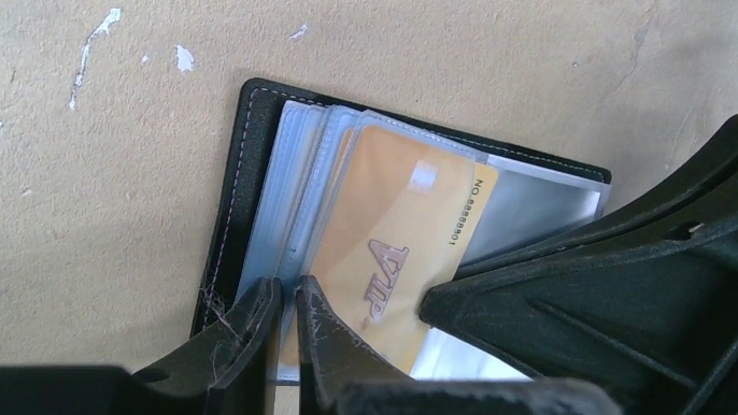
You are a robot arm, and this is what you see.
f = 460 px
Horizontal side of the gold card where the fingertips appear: left
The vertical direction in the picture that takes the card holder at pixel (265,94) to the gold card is down.
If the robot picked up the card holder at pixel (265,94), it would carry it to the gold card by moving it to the right in the frame.
